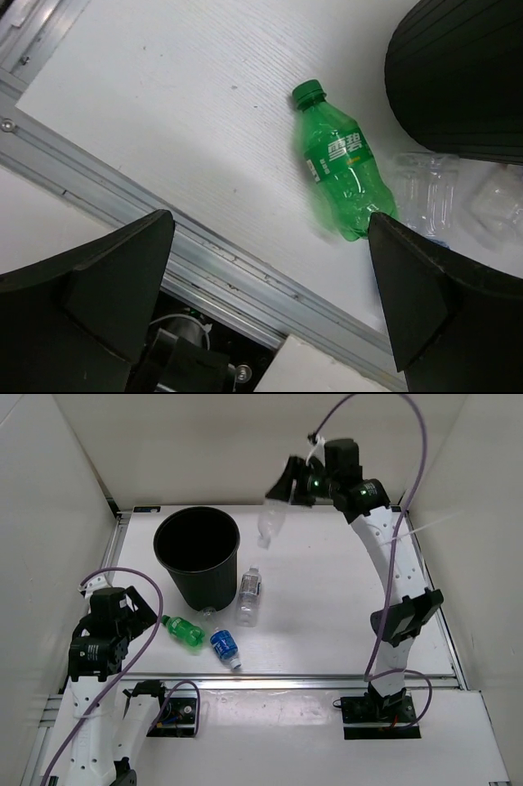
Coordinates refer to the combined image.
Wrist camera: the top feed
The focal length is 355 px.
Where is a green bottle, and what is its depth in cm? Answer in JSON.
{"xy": [337, 162], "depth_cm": 32.0}
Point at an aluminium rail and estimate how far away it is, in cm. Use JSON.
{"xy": [134, 207], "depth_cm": 35.5}
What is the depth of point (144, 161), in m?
0.34
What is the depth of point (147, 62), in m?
0.34
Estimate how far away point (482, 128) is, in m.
0.26
